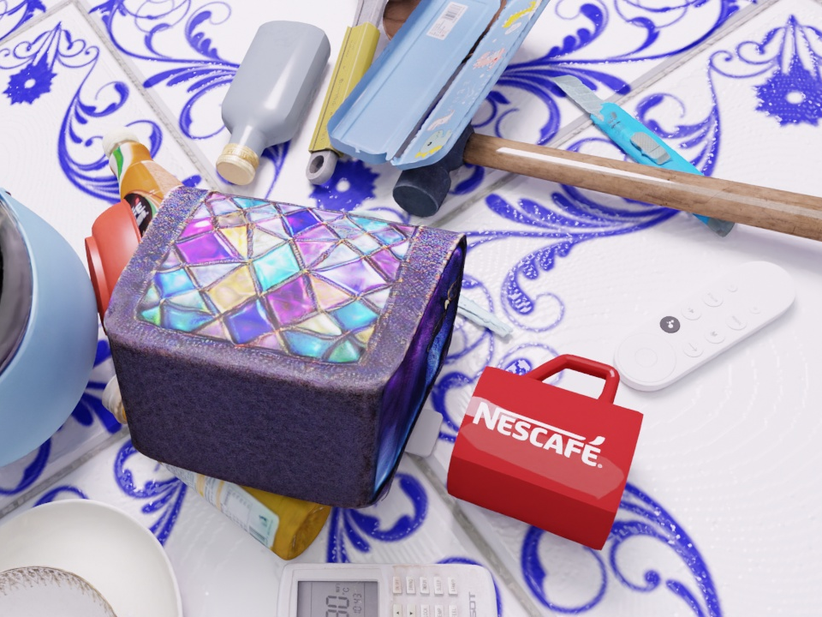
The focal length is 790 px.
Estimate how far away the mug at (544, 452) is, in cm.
49.8
